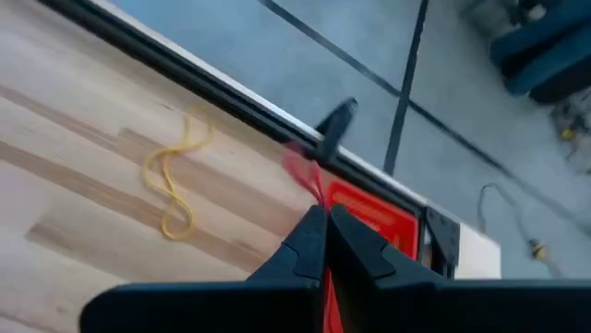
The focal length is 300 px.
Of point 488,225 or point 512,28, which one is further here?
point 512,28

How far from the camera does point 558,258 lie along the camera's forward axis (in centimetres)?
209.2

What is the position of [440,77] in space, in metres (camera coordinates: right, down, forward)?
(1.035, -0.663, 2.230)

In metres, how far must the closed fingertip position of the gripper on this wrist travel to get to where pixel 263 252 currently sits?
0.199

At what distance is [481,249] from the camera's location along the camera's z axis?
1.416 ft

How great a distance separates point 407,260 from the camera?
6.5 cm

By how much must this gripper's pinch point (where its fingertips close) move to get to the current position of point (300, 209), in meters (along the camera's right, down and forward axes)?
(-0.011, 0.028, 0.217)

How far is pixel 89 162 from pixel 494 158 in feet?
8.214

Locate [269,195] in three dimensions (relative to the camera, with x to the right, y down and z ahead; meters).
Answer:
(-0.034, 0.031, 0.315)

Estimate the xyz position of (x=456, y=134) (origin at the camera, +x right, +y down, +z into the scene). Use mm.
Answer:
(1068, -218, 2057)

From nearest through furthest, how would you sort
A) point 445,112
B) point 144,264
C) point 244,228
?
point 144,264 → point 244,228 → point 445,112

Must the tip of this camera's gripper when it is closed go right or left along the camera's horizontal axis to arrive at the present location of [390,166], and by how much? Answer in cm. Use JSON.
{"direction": "right", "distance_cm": 47.7}

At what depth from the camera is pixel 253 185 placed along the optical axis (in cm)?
31.2

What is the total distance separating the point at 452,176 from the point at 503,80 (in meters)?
1.504

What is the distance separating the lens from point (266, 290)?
3.4 cm

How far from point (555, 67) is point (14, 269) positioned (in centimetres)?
332.6

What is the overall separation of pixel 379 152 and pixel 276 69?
2.309ft

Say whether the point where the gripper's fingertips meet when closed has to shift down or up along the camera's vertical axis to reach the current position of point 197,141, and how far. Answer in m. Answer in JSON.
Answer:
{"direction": "up", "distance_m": 0.043}

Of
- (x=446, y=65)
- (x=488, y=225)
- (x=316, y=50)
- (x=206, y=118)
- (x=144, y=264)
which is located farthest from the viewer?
(x=446, y=65)

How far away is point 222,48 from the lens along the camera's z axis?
55.86 inches

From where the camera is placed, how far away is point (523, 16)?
2.911 m

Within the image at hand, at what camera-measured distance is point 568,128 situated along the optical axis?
9.778 ft

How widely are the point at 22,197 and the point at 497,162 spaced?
254.9cm

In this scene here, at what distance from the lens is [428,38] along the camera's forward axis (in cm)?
235.9

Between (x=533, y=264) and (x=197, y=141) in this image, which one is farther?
(x=533, y=264)

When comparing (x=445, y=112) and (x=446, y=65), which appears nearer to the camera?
(x=445, y=112)

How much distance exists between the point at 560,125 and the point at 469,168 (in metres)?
1.781
